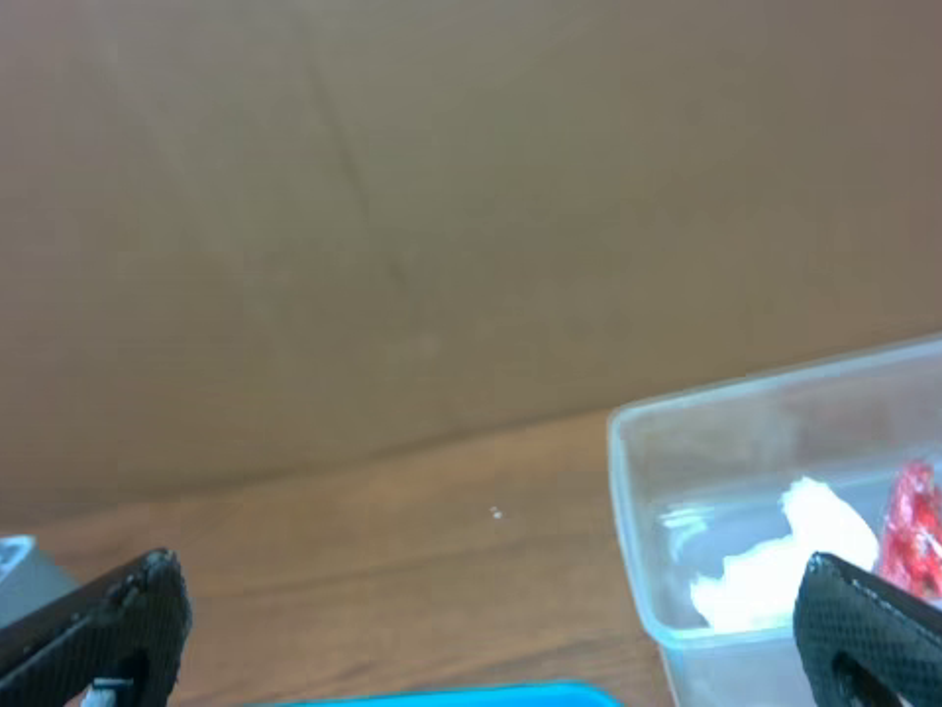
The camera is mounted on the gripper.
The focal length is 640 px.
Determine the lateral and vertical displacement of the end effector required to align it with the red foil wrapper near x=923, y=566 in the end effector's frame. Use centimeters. 24.6 centimeters right; 19.0 centimeters down.
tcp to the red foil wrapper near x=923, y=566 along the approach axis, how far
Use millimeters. About 206 millimeters.
